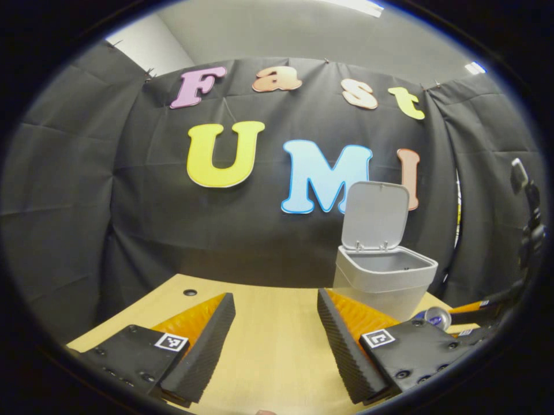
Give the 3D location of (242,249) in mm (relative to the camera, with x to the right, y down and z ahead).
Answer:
(-154, 209, 784)

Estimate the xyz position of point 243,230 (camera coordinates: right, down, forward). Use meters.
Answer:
(-0.142, 0.111, 0.778)

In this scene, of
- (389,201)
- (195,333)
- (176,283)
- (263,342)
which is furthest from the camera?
(176,283)

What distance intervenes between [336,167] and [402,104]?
0.820m

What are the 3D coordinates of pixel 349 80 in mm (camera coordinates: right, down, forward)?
(449, -881, 809)

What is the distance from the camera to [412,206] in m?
0.814

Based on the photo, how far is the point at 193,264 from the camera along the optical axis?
2.554 feet

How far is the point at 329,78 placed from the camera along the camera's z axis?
2.649 feet

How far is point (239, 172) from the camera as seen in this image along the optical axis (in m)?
0.766

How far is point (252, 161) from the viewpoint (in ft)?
2.517

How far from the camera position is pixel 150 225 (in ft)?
2.463

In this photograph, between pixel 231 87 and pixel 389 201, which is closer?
pixel 389 201

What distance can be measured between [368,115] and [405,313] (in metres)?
1.023

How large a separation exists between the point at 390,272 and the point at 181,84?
1.381m

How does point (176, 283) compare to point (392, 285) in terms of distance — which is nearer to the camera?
point (392, 285)

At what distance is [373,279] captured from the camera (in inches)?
11.90

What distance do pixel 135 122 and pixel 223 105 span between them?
1.853ft

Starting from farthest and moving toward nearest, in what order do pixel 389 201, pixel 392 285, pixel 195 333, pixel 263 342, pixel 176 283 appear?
pixel 176 283 > pixel 389 201 > pixel 263 342 > pixel 392 285 > pixel 195 333

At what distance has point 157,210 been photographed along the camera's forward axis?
2.461ft

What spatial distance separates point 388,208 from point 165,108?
3.927ft

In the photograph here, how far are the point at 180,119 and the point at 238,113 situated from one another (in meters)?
0.318

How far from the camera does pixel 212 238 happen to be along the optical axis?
77.2 cm

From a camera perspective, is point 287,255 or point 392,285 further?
point 287,255
